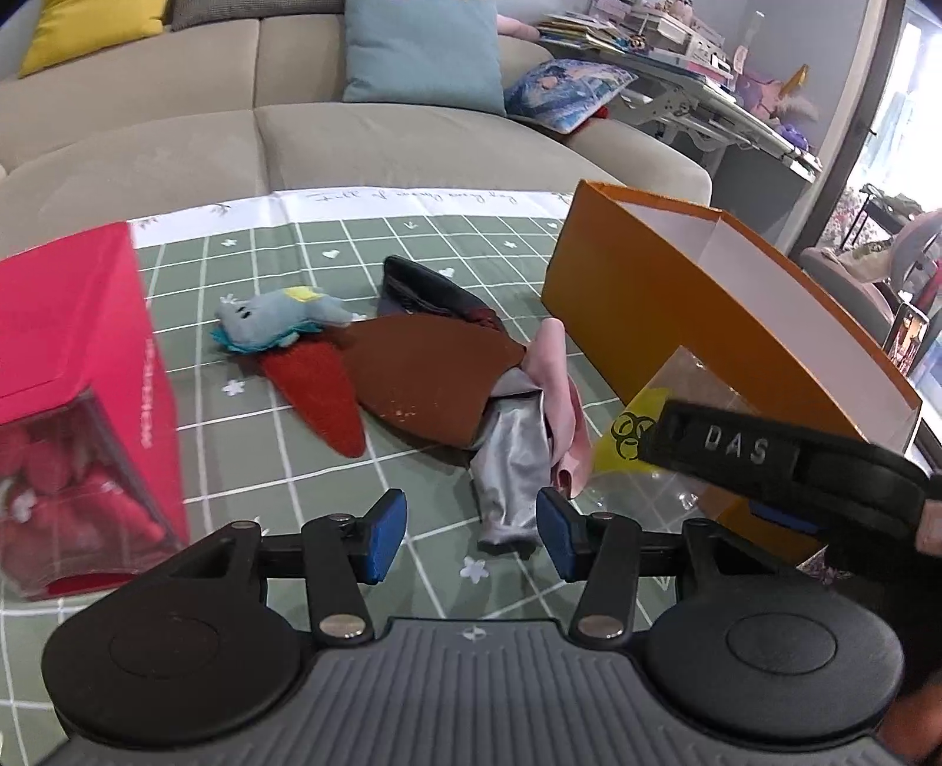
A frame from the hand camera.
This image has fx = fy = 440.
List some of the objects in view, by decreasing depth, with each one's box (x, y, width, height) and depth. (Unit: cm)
1. blue pillow: [505, 60, 131, 74]; 94.2 cm
2. blue pillow: [343, 0, 163, 116]; 87.6 cm
3. orange cardboard box: [542, 181, 379, 382]; 27.1 cm
4. brown cloth: [328, 313, 197, 135]; 25.3 cm
5. red cloth: [260, 336, 106, 122]; 24.5 cm
6. gray plush toy: [212, 286, 142, 68]; 24.3 cm
7. pink cloth: [520, 318, 72, 179]; 22.8 cm
8. clear plastic bag: [581, 347, 170, 184]; 21.3 cm
9. silver cloth: [470, 368, 81, 176]; 21.0 cm

